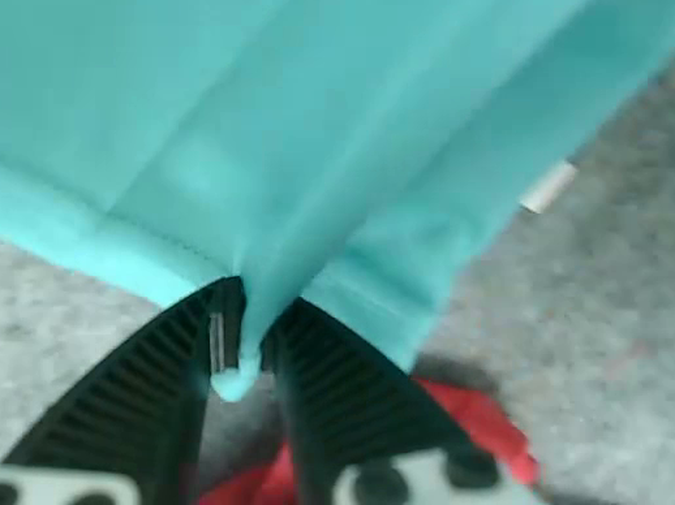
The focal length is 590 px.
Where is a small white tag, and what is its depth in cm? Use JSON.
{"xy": [546, 189], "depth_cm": 13.9}
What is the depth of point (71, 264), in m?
0.14
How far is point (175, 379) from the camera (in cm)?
9.9
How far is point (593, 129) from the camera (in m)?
0.14
